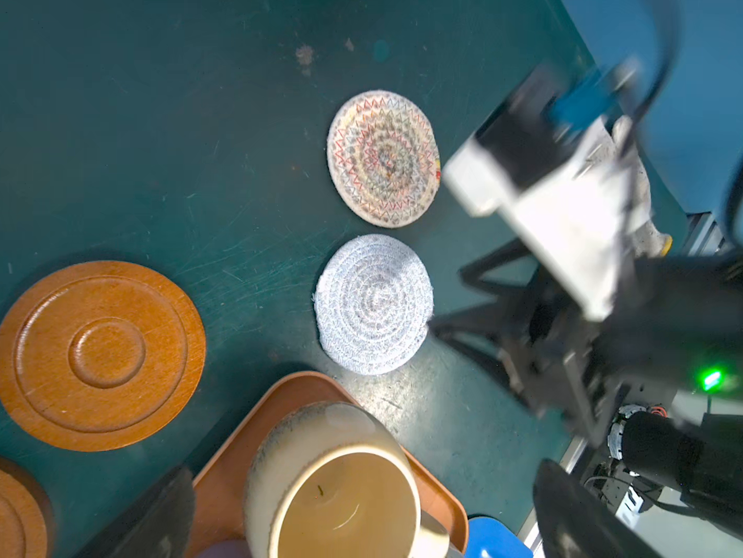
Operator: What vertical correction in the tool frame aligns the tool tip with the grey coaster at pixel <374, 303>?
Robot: down by 7.5 cm
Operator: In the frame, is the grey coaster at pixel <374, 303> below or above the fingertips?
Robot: above
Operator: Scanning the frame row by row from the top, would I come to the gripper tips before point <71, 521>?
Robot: yes
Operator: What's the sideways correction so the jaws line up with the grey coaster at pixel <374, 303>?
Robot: right by 0.9 cm
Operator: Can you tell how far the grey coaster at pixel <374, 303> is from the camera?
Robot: ~28.8 cm
